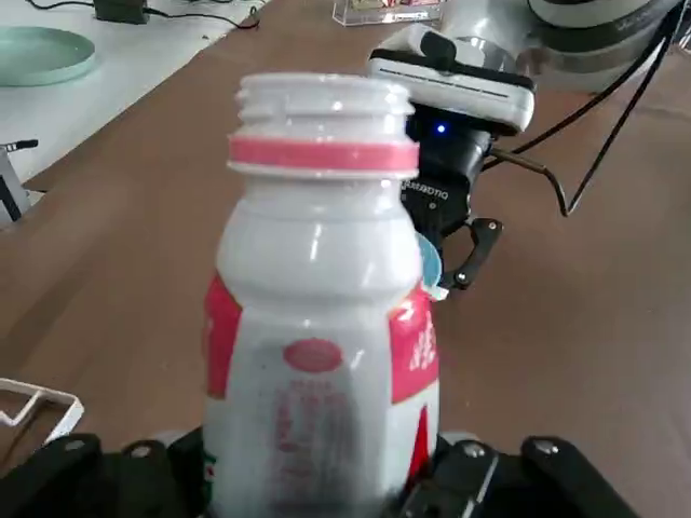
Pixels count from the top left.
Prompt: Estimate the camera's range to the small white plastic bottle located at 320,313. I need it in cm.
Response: 7.7cm

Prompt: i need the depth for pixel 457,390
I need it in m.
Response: 0.320m

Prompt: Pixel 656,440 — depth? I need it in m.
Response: 0.314m

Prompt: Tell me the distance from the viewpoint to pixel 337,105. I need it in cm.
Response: 7.6cm

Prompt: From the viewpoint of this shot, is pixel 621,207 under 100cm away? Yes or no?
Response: yes

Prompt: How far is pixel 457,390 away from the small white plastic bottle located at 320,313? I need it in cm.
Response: 27.3cm

